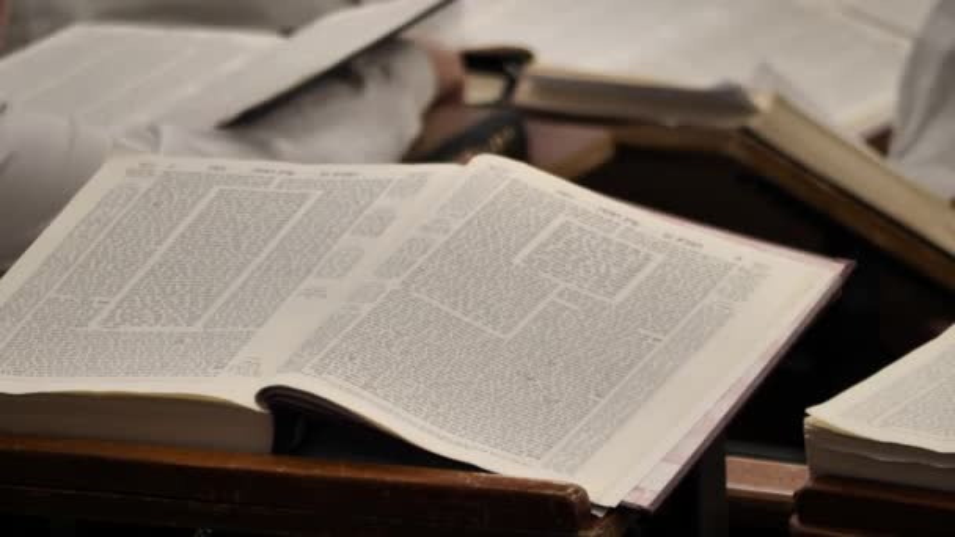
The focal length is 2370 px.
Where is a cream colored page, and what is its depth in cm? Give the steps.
Pixel: (553, 332)
Edges: (294, 355), (831, 284)
Size in the image = √((831 − 294)² + (355 − 284)²) = 542 px
Actual size ≈ 34.0 cm
Depth = focal length × actual size / size in the image = 2370 × 34.0 / 542 = 148.7 cm
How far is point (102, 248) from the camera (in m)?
1.563
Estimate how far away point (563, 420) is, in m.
1.434
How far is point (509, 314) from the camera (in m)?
1.492
